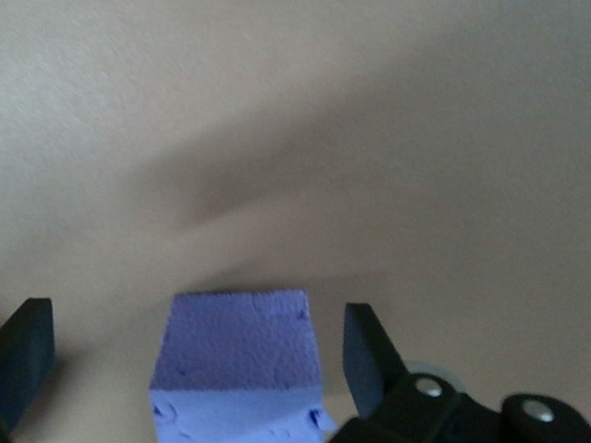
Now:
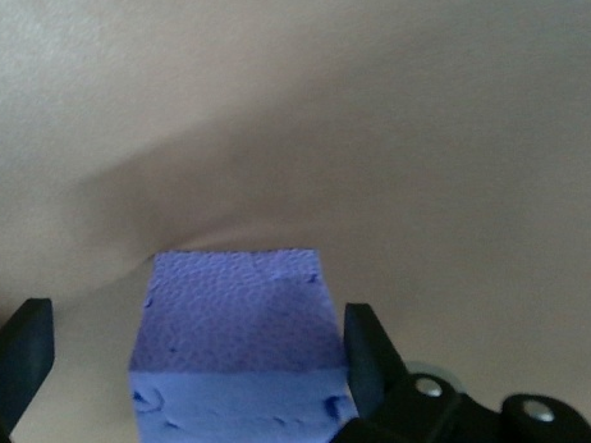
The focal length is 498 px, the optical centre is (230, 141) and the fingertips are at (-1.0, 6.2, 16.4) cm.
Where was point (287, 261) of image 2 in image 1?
[280, 301]
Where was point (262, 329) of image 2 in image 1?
[256, 356]
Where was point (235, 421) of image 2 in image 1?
[235, 432]
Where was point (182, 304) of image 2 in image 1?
[192, 336]
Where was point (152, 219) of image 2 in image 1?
[171, 265]
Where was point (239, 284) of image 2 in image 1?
[240, 320]
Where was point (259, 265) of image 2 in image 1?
[257, 304]
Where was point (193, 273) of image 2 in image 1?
[203, 311]
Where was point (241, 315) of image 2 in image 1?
[239, 344]
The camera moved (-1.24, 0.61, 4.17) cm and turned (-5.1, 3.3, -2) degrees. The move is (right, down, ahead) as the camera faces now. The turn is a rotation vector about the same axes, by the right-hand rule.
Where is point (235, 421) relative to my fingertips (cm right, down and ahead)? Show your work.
In image 1: (235, 432)
Lens distortion: small
Corrected for the turn = (235, 432) rotated by (5.1, -3.3, 2) degrees = (198, 375)
Disparity in y = 375 - 421 = -46 px
Pixels from centre = 375 - 141 = 234 px
Depth = (focal length · move down - pixels from centre · move ahead) / disparity = (498 · 0.61 - 234 · 4.17) / (-46) = (303.78 - 975.78) / (-46) = -672 / (-46) = 14.6 cm
Right of the camera = (x - centre x) · depth / focal length = (235 - 230) · 14.6 / 498 = 0.1 cm
Down from the camera = (y - centre y) · depth / focal length = (421 - 141) · 14.6 / 498 = 8.2 cm
From the fingertips = (right, down, depth) - fingertips = (0.1, 8.2, 14.6) - (-1.0, 6.2, 16.4) = (1.1, 2.0, -1.8) cm
Between the fingers? no
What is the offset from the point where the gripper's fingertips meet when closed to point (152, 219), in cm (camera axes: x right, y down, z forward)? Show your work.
In image 1: (171, 265)
Lens distortion: small
Corrected for the turn = (171, 265) rotated by (5.1, -3.3, 2) degrees = (139, 217)
Disparity in x = 139 - 152 = -13 px
Pixels from centre = 139 - 230 = -91 px
Depth = (focal length · move right - pixels from centre · move ahead) / disparity = (498 · (-1.24) - (-91) · 4.17) / (-13) = (-617.52 - (-379.47)) / (-13) = -238.05 / (-13) = 18.3 cm
Right of the camera = (x - centre x) · depth / focal length = (152 - 230) · 18.3 / 498 = -2.9 cm
Down from the camera = (y - centre y) · depth / focal length = (219 - 141) · 18.3 / 498 = 2.9 cm
From the fingertips = (right, down, depth) - fingertips = (-2.9, 2.9, 18.3) - (-1.0, 6.2, 16.4) = (-1.9, -3.3, 1.9) cm
Between the fingers? no
